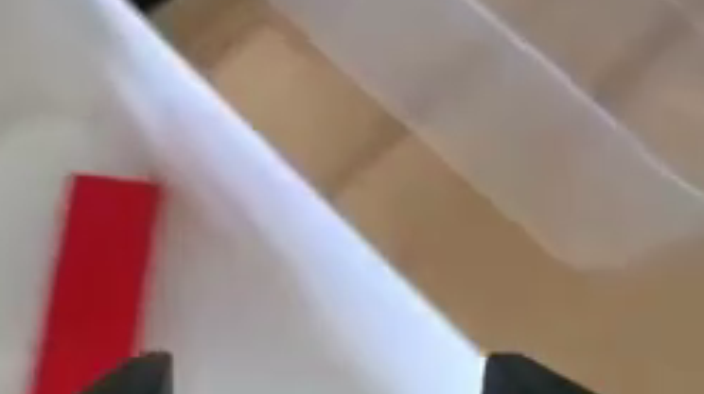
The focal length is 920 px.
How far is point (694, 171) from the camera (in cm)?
33.4
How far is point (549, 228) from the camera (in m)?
0.31
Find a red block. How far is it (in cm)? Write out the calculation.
Location: (86, 341)
Endpoints: (51, 294), (140, 311)
Apparent size = sqrt((140 - 51)**2 + (311 - 294)**2) = 91 px
Physical size ~ 2.8 cm
Depth = focal length * physical size / apparent size = 920 * 2.8 / 91 = 28.3 cm
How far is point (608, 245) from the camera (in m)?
0.29
